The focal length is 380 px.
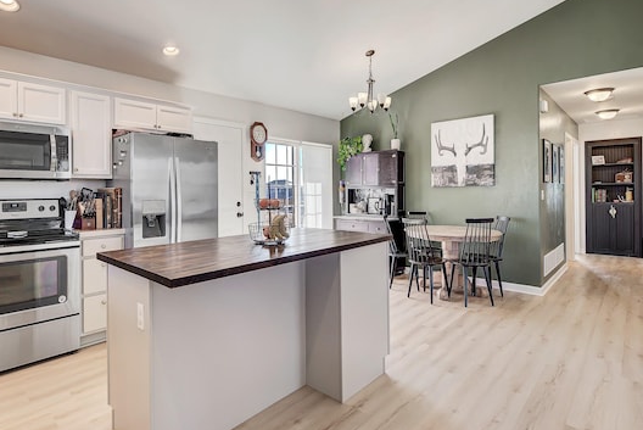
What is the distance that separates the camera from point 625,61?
424cm

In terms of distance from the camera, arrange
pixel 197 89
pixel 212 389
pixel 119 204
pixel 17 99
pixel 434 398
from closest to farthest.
pixel 212 389 → pixel 434 398 → pixel 17 99 → pixel 119 204 → pixel 197 89

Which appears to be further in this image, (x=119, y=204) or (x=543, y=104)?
(x=543, y=104)

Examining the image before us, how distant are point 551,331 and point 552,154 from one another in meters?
2.85

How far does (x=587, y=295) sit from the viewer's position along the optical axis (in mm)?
4808

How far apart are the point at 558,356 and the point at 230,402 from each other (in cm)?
254

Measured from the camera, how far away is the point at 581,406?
2.36 m

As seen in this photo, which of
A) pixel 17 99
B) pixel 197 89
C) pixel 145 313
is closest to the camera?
pixel 145 313

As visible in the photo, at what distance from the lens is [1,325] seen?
8.58 ft

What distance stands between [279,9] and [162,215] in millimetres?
2167

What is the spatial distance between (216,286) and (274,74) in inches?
129

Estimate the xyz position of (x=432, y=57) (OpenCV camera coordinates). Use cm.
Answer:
(149, -212, 510)

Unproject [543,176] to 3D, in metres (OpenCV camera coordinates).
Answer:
(2.81, -0.50, 4.92)

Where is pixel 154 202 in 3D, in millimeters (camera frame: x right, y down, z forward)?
(-1562, -115, 3421)

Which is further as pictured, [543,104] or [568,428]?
[543,104]

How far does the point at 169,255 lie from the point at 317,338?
1.11 metres

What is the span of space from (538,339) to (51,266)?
161 inches

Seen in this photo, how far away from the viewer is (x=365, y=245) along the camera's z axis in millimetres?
2458

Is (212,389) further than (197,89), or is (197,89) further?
(197,89)

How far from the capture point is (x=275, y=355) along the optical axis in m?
2.35

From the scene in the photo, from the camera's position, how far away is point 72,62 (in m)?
3.39

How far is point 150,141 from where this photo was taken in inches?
133

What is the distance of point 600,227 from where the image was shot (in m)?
7.52
